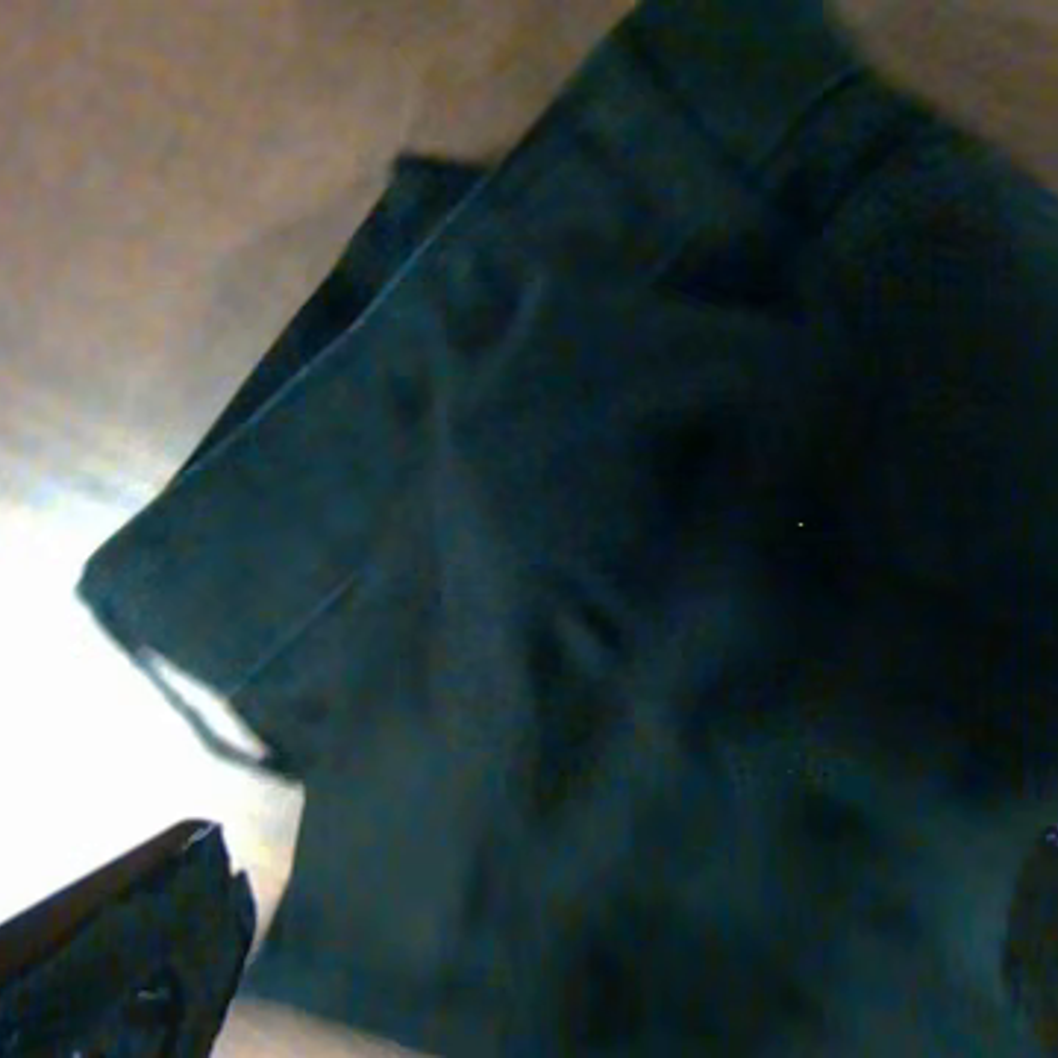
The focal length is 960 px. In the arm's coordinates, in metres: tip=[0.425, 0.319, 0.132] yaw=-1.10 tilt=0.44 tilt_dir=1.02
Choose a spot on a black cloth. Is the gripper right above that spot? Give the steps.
Black cloth: at (774, 533)
Spot straight below the gripper: (765, 640)
Offset right in the image: about 0.001 m
Offset up in the image: about 0.025 m
Image right, in the arm's axes = (cos(yaw), sin(yaw)) = (cos(-1.10), sin(-1.10)) = (0.454, -0.891)
Image up, in the arm's axes = (-sin(yaw), cos(yaw)) = (0.891, 0.454)
Move = offset right * image right + offset up * image up = 0.001 * (0.454, -0.891) + 0.025 * (0.891, 0.454) = (0.023, 0.010) m
Goal = tip + move = (0.425, 0.319) + (0.023, 0.010) = (0.448, 0.329) m
Length of the move = sqrt(0.023^2 + 0.010^2) = 0.025 m
Lined up (within 0.02 m)? 0.025 >= 0.02, so no
